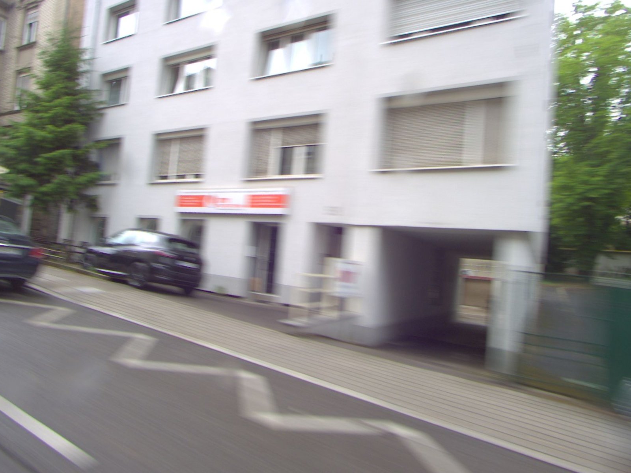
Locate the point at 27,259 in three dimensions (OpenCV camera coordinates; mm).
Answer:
(-5460, 426, 7253)

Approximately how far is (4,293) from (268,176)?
739 cm

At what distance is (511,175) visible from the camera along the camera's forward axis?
852cm

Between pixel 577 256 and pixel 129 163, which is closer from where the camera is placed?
pixel 129 163

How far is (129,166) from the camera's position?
15.4 meters

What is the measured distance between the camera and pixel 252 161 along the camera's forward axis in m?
12.9

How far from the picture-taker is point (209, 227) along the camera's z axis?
514 inches

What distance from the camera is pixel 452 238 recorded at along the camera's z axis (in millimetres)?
11650

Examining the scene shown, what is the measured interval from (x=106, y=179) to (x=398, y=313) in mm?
13327

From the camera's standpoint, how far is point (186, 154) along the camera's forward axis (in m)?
14.4

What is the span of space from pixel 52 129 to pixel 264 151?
27.7 ft

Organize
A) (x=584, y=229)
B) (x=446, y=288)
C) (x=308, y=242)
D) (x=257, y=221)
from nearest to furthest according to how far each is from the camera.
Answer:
(x=308, y=242)
(x=257, y=221)
(x=446, y=288)
(x=584, y=229)

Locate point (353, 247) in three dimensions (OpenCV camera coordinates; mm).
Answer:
(992, 273, 10101)

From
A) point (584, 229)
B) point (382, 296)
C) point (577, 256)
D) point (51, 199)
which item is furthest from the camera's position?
point (577, 256)

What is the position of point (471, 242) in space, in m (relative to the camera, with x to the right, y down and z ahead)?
(4.90, 0.18, 12.35)

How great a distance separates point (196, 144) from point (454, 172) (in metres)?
9.23

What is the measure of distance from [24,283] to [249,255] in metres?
5.90

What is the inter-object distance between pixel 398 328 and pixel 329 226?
3.69 metres

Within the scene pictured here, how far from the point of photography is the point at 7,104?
66.9 feet

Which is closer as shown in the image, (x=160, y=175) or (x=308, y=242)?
(x=308, y=242)

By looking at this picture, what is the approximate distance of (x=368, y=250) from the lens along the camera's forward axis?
9.92m

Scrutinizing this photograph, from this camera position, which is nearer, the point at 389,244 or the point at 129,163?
the point at 389,244

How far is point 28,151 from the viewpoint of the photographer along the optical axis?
14.9 metres
